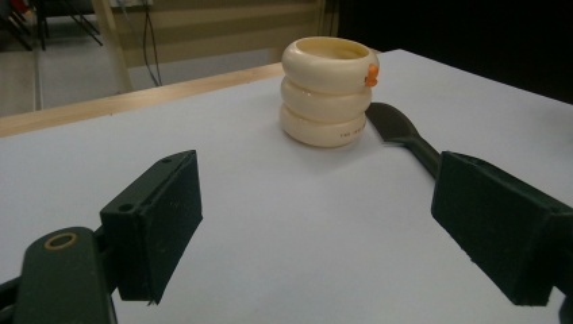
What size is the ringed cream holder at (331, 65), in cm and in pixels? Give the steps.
Actual size: about 12.9 cm
Opposite edges: (317, 146), (334, 38)
Apparent size = sqrt((334 - 317)^2 + (146 - 38)^2) = 109 px
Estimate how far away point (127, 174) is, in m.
0.282
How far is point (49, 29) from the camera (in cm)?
295.2
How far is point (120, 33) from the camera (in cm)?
131.7
